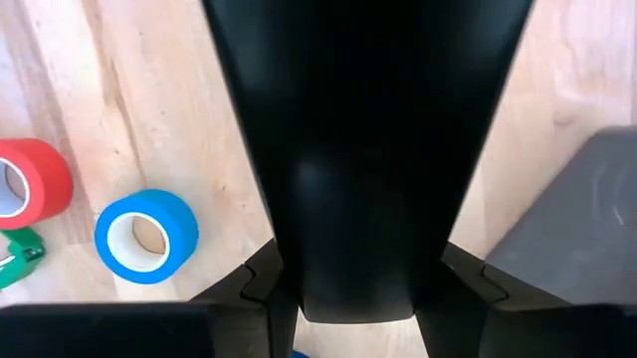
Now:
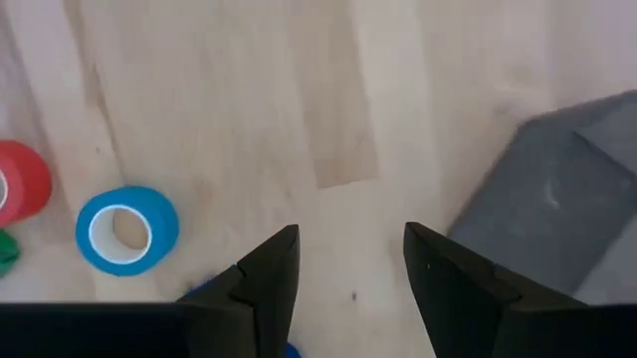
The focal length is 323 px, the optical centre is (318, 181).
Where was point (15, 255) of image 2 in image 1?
[40, 253]
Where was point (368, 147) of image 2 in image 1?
hidden
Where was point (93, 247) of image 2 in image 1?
[112, 253]
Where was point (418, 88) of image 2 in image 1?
hidden
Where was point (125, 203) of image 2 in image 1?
[143, 211]
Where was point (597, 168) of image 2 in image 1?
out of view
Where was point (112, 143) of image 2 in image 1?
[131, 144]
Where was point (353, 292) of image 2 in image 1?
hidden
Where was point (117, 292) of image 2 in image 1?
[138, 295]
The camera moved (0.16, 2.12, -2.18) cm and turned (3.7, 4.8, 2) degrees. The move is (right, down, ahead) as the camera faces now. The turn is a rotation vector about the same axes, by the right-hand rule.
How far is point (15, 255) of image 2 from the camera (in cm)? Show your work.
In image 1: (40, 253)
Lens distortion: small
Without the rotation = (40, 253) rotated by (-3.7, -4.8, -2) degrees = (-13, 293)
Parallax in y = 293 - 255 = 38 px
Pixels from centre = 293 - 181 = 112 px
Depth = (focal length * move down - pixels from centre * move ahead) / parallax = (323 * 2.12 - 112 * (-2.18)) / 38 = (684.76 - (-244.16)) / 38 = 928.92 / 38 = 24.4 cm
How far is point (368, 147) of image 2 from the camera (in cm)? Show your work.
In image 1: hidden, so can't triangulate
Depth by eye ~ 24.3 cm
